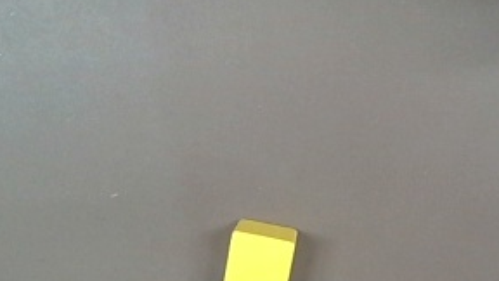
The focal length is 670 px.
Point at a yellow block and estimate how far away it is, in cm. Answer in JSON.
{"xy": [262, 248], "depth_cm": 52.2}
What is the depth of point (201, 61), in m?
0.543
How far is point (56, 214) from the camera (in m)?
0.567
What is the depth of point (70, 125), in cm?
55.3
